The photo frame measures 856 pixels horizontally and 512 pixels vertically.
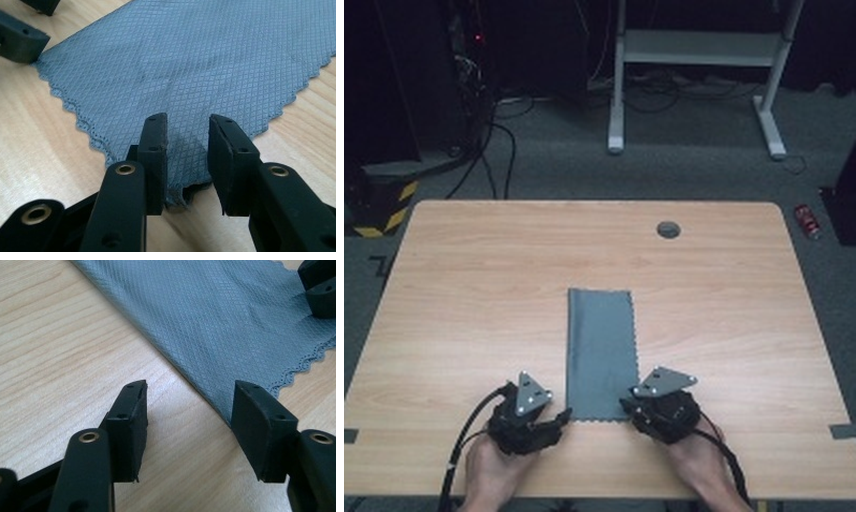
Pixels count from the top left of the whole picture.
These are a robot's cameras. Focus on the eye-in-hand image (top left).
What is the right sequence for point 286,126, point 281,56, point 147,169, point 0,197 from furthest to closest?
point 281,56 > point 286,126 > point 0,197 > point 147,169

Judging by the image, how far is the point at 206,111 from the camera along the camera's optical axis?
0.11m

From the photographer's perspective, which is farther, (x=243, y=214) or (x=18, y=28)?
(x=18, y=28)

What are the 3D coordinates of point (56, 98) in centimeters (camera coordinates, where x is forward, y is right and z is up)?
(12.6, -6.0, 1.5)

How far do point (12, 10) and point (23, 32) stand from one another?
65mm

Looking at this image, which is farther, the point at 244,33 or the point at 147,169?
the point at 244,33

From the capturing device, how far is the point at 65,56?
137 millimetres

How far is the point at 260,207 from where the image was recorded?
0.215ft

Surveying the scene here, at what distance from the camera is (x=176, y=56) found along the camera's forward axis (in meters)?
0.14

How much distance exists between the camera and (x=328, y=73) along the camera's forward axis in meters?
0.14

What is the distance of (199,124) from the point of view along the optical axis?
106 mm

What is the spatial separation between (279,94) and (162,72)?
2.63 inches

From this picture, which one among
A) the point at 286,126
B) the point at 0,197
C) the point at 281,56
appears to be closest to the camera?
the point at 0,197

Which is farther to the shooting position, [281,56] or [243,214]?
[281,56]

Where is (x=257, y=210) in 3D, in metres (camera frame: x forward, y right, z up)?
(0.066, 0.026, -0.024)

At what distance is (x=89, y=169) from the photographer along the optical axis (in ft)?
0.35

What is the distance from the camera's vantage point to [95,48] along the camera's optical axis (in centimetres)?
14.1

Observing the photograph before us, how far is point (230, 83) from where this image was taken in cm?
13.1

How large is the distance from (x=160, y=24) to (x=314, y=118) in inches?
4.27

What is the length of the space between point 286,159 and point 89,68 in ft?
0.37

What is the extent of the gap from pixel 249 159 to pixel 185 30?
110 millimetres

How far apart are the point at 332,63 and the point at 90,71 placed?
14.6 centimetres

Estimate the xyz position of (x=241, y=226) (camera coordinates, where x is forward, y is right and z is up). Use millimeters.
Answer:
(98, 31, -43)
